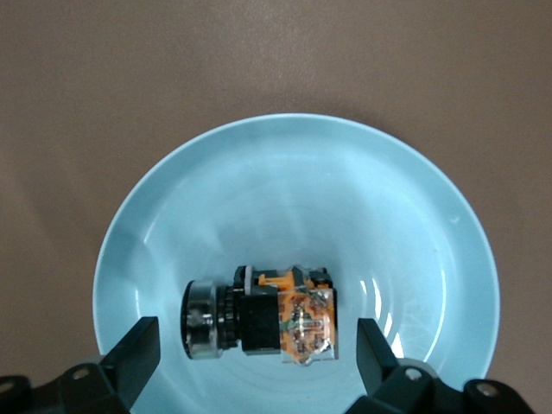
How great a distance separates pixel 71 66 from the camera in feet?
0.521

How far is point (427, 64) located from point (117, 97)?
0.478 feet

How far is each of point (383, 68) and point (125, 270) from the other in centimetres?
15.5

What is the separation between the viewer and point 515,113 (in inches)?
6.07

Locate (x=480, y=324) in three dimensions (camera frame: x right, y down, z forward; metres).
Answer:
(0.095, 0.055, 0.152)

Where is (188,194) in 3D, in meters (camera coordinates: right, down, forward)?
(-0.041, -0.006, 0.159)

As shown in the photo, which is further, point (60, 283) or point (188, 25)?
point (60, 283)

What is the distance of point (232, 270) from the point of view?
0.557ft

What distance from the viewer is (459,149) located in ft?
0.518

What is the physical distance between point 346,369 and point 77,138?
17.9cm

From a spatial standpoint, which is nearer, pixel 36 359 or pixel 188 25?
pixel 188 25

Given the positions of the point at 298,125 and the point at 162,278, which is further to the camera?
the point at 162,278

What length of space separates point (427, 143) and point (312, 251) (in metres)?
0.075

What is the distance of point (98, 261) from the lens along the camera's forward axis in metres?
0.151

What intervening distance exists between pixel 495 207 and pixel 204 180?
14.2 cm

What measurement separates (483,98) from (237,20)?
0.390 feet

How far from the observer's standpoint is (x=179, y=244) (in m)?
0.166

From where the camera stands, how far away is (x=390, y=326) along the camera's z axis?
0.548 ft

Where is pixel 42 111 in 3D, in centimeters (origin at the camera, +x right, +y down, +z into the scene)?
(-11.3, -4.6, 16.3)

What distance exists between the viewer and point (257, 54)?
0.155 meters

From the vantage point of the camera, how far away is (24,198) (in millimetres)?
170
